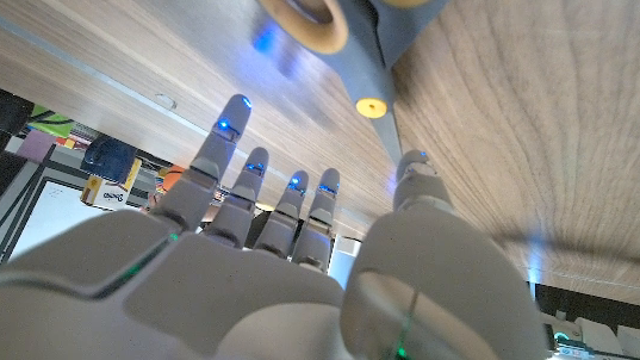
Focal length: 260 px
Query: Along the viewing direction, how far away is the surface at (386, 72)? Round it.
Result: about 13 cm
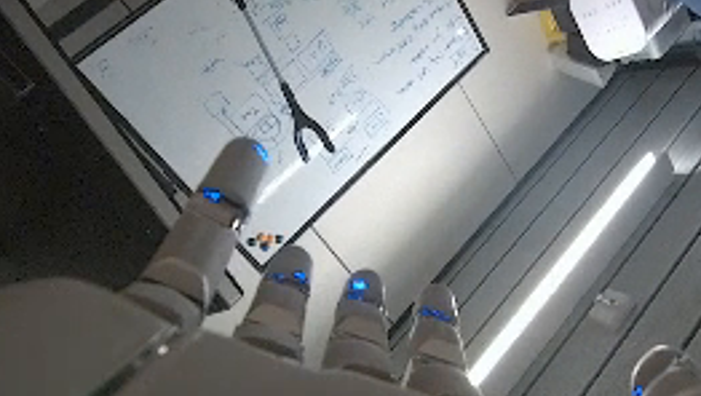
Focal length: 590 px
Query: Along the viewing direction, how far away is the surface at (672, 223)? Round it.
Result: about 181 cm
